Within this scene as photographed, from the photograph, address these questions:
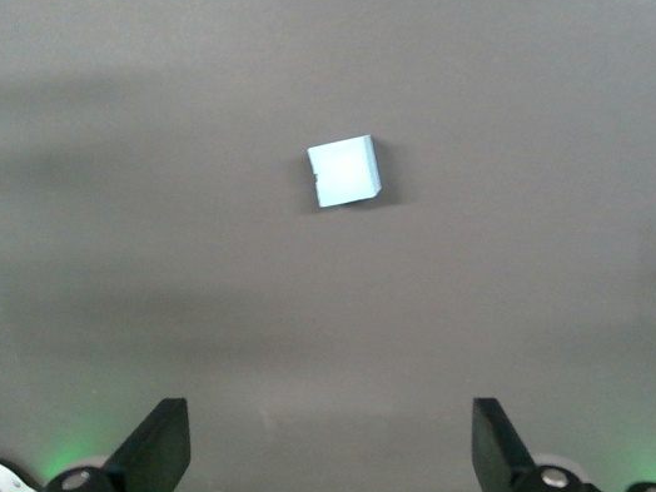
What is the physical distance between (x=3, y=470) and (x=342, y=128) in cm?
69.7

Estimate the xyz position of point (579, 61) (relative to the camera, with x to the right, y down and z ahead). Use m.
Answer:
(0.258, -0.189, 0.480)

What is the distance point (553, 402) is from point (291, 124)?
1.507 feet

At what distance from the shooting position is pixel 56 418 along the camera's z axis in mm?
698

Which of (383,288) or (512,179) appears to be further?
(383,288)

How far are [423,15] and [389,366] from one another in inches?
15.85

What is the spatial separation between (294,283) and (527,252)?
0.274 m

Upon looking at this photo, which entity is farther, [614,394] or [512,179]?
[614,394]

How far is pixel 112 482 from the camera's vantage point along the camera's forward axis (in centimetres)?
11.7

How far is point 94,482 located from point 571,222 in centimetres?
52.9

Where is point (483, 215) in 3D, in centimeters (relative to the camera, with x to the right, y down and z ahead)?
(17.5, -3.4, 53.6)

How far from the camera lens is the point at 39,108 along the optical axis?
58.3 cm

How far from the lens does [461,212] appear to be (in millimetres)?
538

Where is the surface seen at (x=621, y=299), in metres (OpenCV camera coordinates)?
(0.337, 0.062, 0.535)

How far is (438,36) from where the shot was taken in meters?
0.495

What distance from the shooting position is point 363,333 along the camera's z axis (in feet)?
1.948

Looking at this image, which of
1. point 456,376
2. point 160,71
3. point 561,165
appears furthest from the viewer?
point 456,376

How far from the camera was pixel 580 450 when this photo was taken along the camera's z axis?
1.939 feet

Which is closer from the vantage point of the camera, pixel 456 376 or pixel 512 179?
pixel 512 179

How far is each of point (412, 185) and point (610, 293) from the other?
25.9 centimetres

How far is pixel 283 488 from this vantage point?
0.672 metres

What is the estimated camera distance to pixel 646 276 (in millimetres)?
524

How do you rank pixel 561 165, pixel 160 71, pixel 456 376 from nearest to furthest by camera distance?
pixel 561 165 < pixel 160 71 < pixel 456 376
